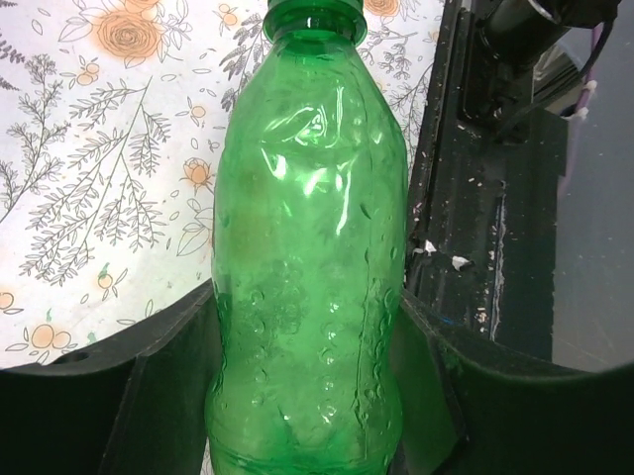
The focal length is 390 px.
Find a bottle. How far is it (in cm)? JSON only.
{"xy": [302, 403], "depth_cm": 9.2}
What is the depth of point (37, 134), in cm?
24.3
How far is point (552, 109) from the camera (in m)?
0.372
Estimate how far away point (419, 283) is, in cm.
29.0
